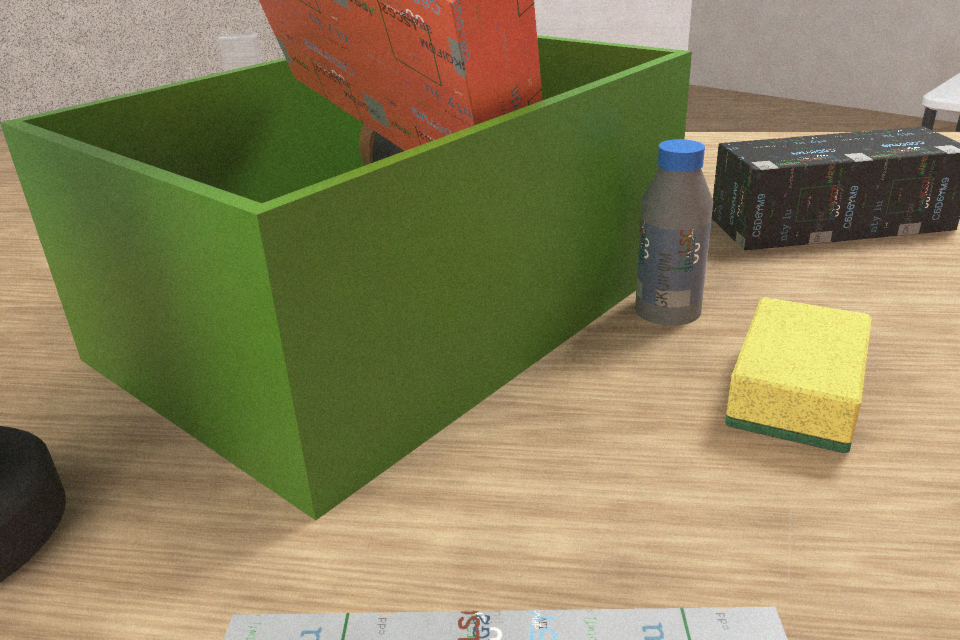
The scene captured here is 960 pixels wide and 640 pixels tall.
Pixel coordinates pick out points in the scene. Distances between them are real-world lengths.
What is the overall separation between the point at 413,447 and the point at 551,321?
0.137 m

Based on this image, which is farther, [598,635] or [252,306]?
[252,306]

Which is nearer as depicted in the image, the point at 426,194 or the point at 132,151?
the point at 426,194

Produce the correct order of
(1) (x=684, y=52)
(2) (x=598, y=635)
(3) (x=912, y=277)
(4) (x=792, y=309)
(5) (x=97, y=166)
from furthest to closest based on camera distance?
1. (3) (x=912, y=277)
2. (1) (x=684, y=52)
3. (4) (x=792, y=309)
4. (5) (x=97, y=166)
5. (2) (x=598, y=635)

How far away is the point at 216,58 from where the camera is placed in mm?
3189

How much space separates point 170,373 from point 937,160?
24.14 inches

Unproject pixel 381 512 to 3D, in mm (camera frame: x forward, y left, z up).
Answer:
(416, 52, -101)

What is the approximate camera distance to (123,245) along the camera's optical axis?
0.432 metres

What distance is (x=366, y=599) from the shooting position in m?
0.366

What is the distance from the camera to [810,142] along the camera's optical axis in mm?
693

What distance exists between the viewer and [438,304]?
0.438 metres

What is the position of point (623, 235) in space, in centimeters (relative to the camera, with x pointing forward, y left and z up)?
(57.8, -10.4, 6.2)

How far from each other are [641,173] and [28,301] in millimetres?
499

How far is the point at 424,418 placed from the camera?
18.05 inches

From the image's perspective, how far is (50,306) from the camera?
2.095ft

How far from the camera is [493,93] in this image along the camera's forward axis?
0.438 meters

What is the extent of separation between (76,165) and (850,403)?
1.431 ft
